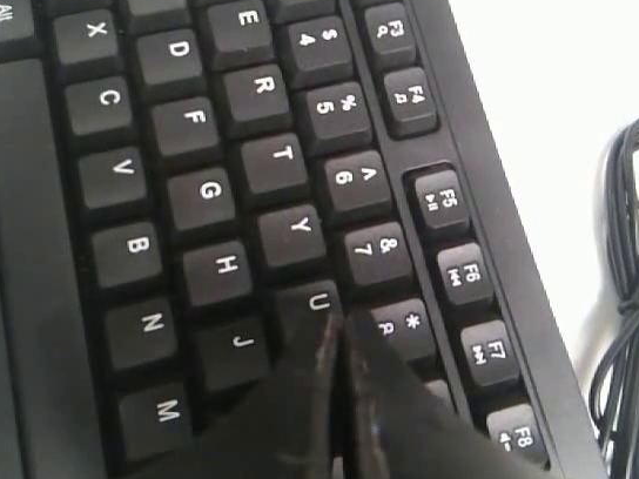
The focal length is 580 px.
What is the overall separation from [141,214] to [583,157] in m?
0.13

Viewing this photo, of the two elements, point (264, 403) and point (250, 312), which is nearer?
point (264, 403)

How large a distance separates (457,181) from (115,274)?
0.273ft

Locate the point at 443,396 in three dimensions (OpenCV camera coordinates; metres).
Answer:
(0.028, 0.035, 0.130)

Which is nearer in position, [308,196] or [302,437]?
[302,437]

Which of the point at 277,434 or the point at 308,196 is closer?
the point at 277,434

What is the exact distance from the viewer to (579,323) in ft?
0.53

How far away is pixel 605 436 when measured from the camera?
145mm

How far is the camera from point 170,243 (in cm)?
13.7

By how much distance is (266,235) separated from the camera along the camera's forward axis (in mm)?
137

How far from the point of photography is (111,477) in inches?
4.94

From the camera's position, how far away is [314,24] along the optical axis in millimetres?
148

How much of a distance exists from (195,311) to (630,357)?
0.11 m

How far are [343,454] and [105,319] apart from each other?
0.201 ft

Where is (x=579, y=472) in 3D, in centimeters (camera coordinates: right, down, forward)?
(5.8, 5.2, 13.1)

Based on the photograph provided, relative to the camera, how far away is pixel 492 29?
17.6 centimetres

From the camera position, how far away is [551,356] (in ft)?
0.45

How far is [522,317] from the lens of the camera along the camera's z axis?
13.8cm

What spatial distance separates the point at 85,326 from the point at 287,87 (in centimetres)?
7.5

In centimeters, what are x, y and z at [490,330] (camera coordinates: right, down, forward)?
(3.9, 2.1, 13.4)

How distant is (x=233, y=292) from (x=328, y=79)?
0.06 metres
